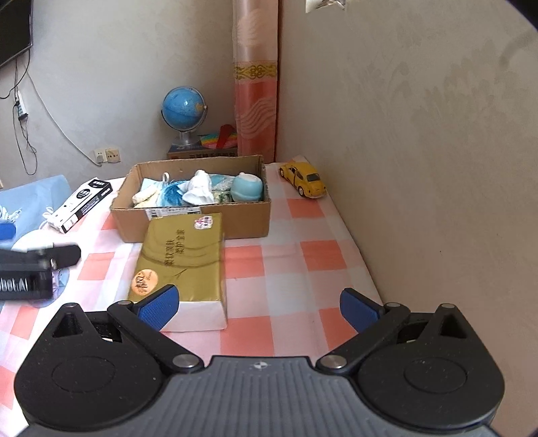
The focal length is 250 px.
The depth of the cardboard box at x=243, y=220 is 336 millimeters.
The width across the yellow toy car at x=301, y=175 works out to 50 millimeters.
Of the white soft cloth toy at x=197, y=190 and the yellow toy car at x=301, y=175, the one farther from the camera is the yellow toy car.
